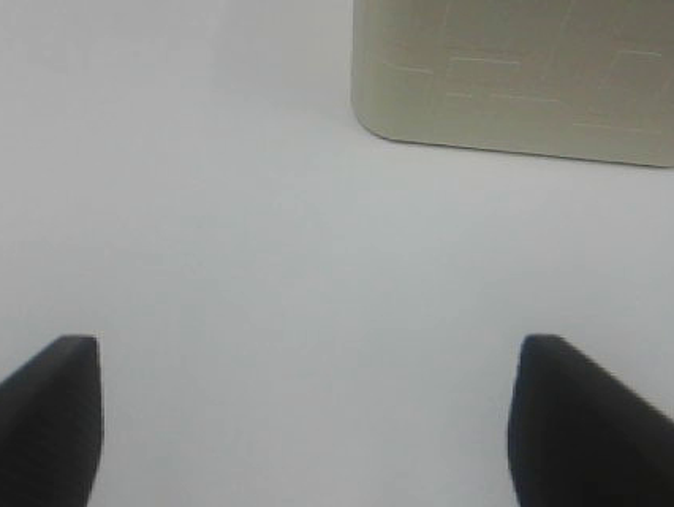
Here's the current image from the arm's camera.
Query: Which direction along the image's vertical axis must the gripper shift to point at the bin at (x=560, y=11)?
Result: up
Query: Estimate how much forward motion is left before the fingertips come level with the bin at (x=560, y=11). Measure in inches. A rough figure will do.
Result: 11 inches
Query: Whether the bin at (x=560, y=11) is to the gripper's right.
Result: yes
